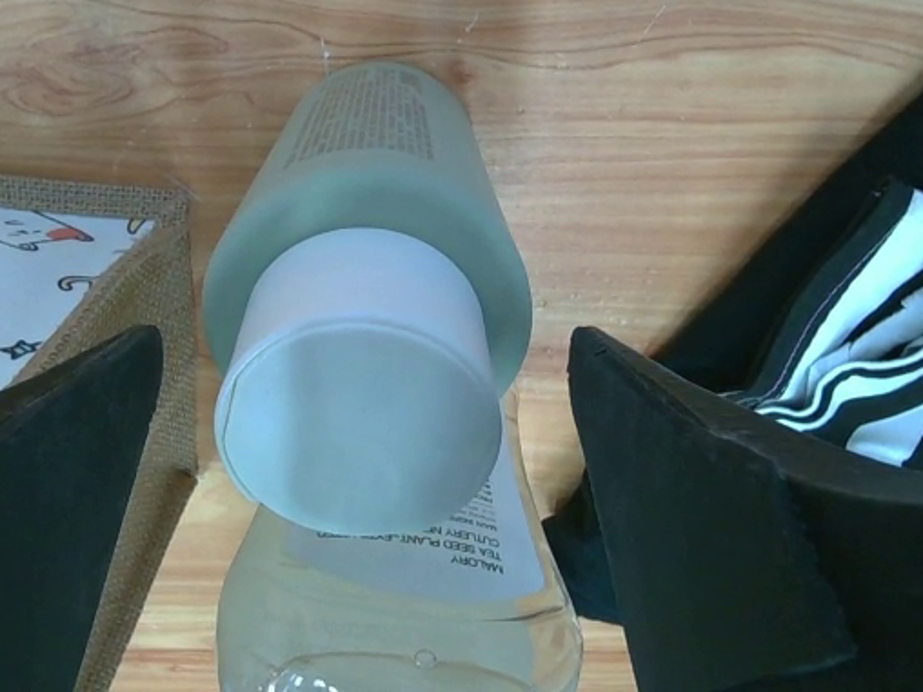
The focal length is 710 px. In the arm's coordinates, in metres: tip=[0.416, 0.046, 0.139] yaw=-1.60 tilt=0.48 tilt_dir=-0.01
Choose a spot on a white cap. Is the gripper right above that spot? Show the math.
White cap: at (358, 420)
Going straight down, the gripper lands at: (362, 345)
Gap right in the image: about 0.001 m
Gap up in the image: about 0.008 m (as if seen from straight overhead; perspective puts the point's pixel below the landing spot)
Image right, in the arm's axes = (cos(yaw), sin(yaw)) = (cos(-1.60), sin(-1.60)) = (-0.029, -1.000)
Image up, in the arm's axes = (-sin(yaw), cos(yaw)) = (1.000, -0.029)
Move = gap right * image right + gap up * image up = 0.001 * (-0.029, -1.000) + 0.008 * (1.000, -0.029) = (0.008, -0.001) m
New position = tip + move = (0.416, 0.046) + (0.008, -0.001) = (0.424, 0.045) m
Distance to move = sqrt(0.008^2 + (-0.001)^2) = 0.008 m
Lined up (within 0.02 m)? 0.008 < 0.02, so yes
